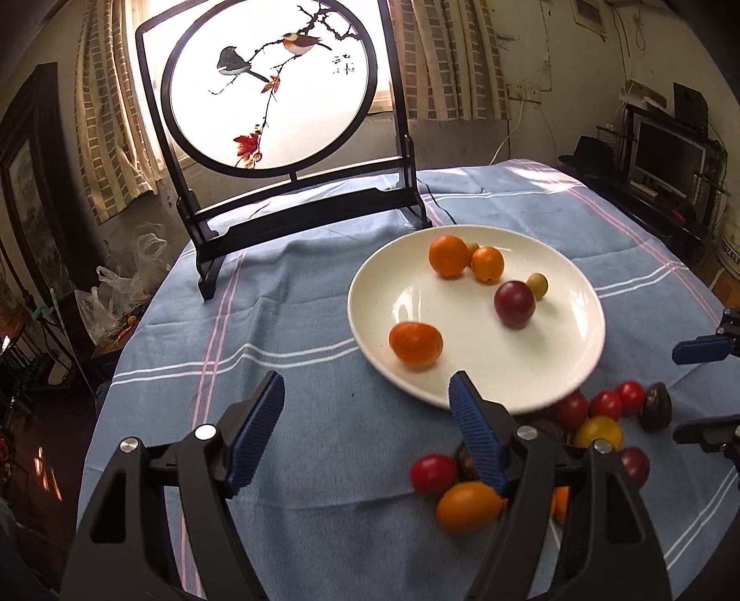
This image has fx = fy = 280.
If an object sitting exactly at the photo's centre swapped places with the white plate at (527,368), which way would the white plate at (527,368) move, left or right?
Left.
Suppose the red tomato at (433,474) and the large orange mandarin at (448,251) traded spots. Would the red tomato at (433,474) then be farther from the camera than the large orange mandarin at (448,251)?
Yes.
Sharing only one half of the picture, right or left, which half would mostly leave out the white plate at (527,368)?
Left.
